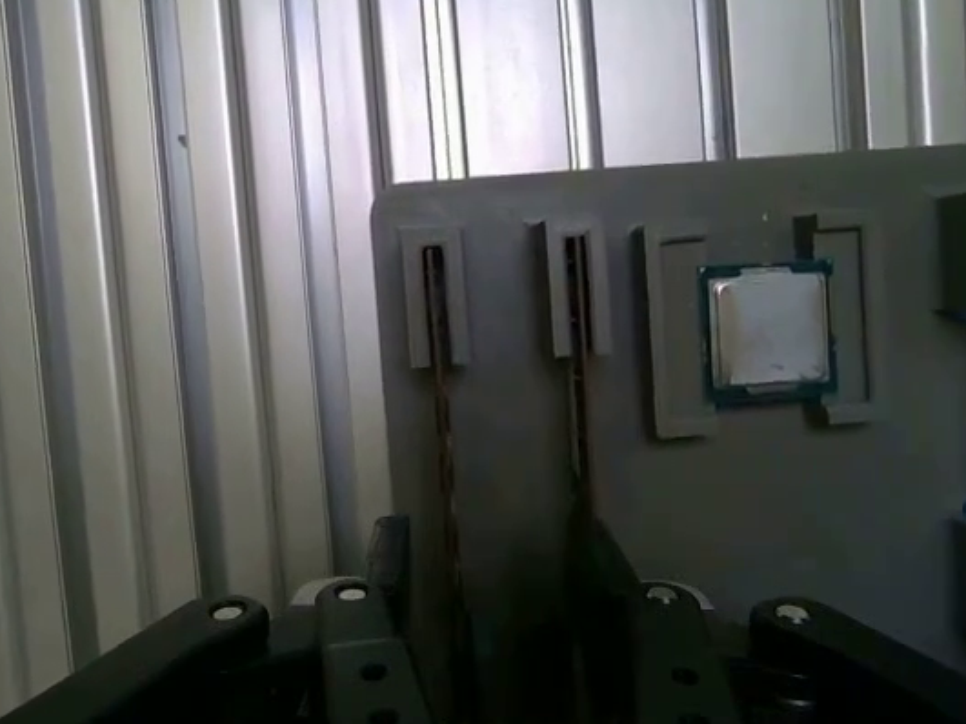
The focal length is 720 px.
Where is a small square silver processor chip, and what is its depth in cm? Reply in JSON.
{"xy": [768, 310], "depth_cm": 19.2}
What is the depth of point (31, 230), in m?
0.21
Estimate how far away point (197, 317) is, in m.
0.21
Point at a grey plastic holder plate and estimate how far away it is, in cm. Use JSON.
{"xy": [828, 499], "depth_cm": 20.6}
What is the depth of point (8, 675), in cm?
21.2
